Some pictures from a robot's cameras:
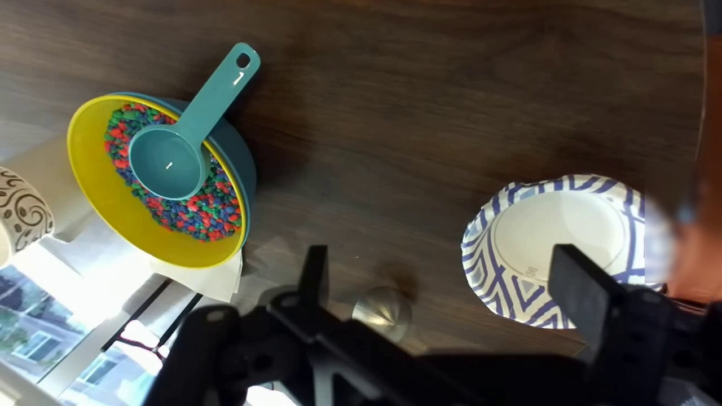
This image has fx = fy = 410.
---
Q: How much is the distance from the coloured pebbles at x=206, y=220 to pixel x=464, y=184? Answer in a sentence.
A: I'd say 241mm.
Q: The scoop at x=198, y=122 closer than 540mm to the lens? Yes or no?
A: yes
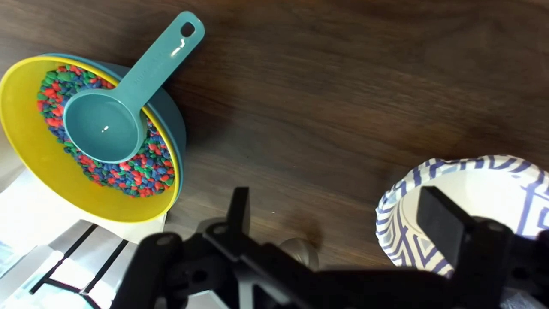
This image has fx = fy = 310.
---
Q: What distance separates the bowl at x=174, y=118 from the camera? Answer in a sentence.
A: The camera is 293mm from the bowl at x=174, y=118.
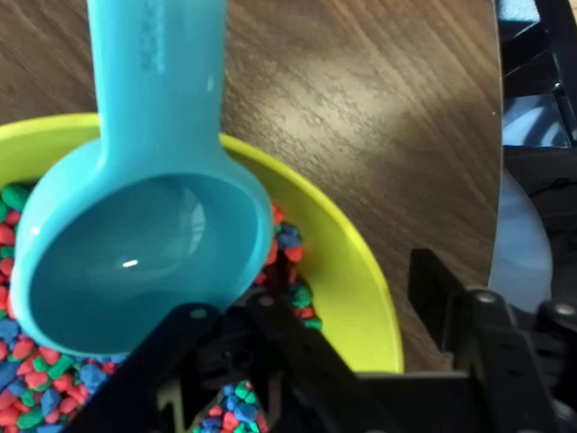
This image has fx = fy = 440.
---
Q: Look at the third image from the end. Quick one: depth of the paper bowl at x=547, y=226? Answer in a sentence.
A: The paper bowl at x=547, y=226 sits about 343mm away.
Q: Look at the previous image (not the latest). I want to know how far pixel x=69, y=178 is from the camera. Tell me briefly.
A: Close to 337mm.
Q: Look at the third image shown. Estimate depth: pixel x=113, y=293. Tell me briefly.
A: Estimated at 145mm.
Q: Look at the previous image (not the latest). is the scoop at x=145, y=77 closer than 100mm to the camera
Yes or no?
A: no
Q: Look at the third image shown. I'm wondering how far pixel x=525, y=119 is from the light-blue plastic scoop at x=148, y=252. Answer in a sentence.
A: I get 943mm.
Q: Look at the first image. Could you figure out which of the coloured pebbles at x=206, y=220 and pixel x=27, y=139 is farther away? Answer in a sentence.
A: That would be pixel x=27, y=139.
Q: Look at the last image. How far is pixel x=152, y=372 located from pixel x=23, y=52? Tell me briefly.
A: Looks like 140mm.
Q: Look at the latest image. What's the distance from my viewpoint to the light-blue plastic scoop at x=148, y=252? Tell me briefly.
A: Roughly 147mm from the viewpoint.
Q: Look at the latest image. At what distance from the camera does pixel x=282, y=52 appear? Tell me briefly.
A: Maybe 188mm.
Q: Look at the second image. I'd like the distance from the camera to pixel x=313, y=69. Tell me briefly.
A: Looks like 271mm.
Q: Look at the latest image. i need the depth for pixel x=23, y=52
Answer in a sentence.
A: It's about 164mm away.
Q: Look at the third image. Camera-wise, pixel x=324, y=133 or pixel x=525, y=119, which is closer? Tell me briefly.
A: Pixel x=324, y=133, it seems.
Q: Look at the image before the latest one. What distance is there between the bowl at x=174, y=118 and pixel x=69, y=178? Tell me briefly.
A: 147mm
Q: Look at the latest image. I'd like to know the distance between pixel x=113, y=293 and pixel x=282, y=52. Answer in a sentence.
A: The distance is about 119mm.
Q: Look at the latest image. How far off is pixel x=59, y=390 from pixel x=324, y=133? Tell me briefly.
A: About 159mm.
